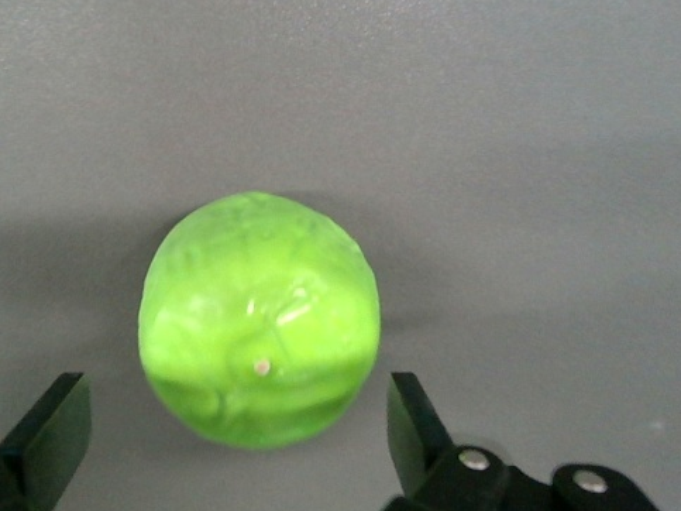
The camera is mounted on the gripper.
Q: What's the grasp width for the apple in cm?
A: 6.5
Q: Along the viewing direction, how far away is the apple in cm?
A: 13.2
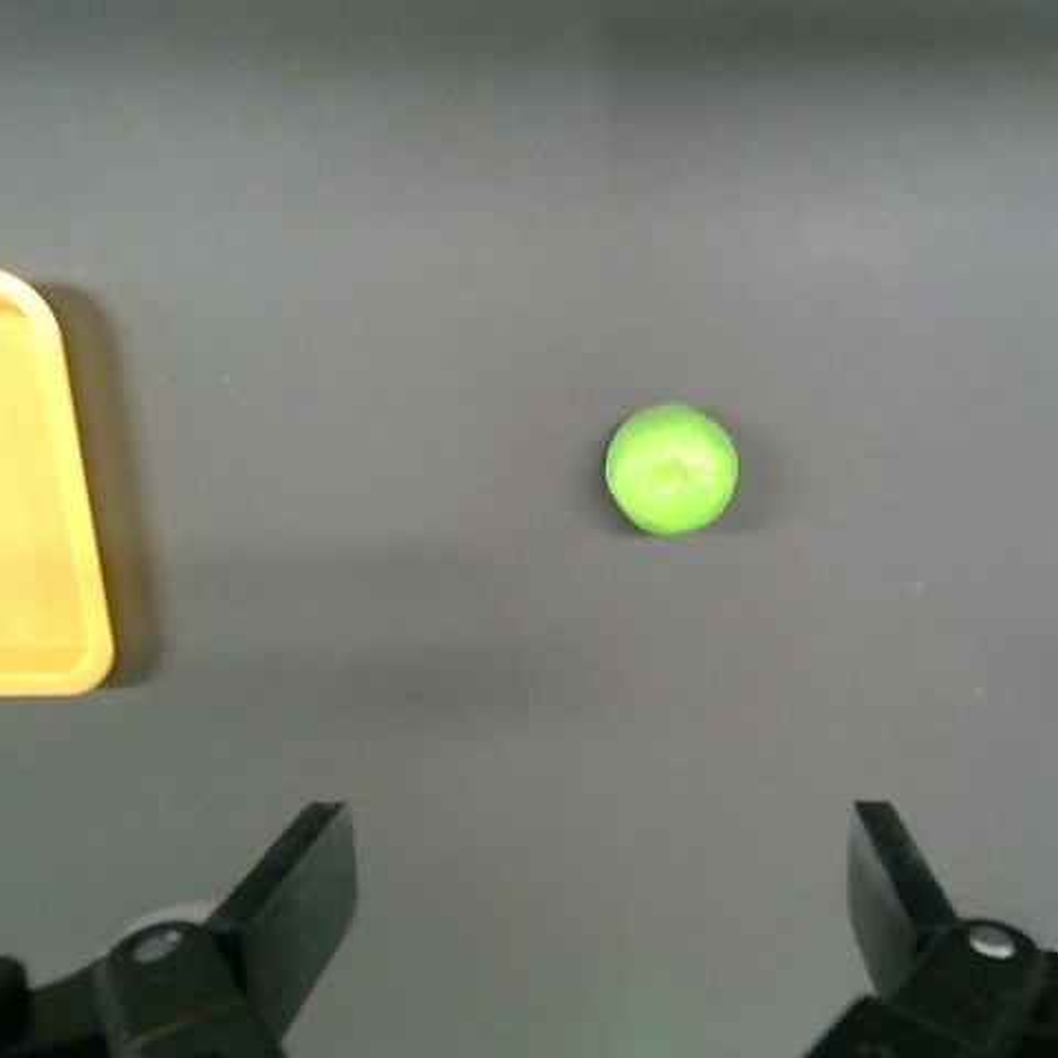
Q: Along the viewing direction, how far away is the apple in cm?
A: 46.3
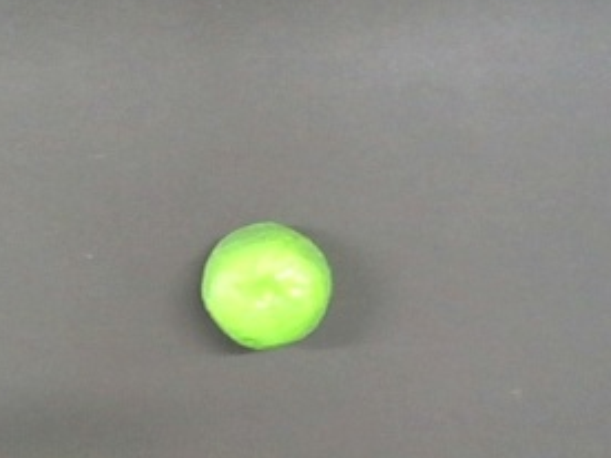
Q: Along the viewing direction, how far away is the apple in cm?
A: 47.6
